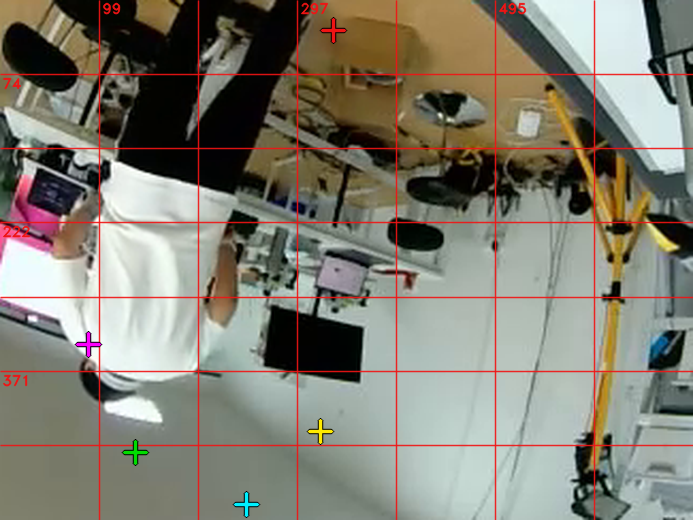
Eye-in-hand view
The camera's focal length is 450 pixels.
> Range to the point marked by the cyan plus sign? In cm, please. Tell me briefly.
Looks like 312 centimetres.
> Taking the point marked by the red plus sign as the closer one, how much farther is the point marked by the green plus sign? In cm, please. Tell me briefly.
Just about 169 centimetres.
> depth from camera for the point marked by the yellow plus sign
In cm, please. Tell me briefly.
Roughly 411 centimetres from the viewpoint.
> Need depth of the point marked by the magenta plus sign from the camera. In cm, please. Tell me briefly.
Around 115 centimetres.
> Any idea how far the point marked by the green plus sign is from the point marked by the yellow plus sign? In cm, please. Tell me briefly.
approx 172 centimetres
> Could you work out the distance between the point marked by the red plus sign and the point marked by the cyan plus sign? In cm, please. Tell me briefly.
Approximately 331 centimetres.
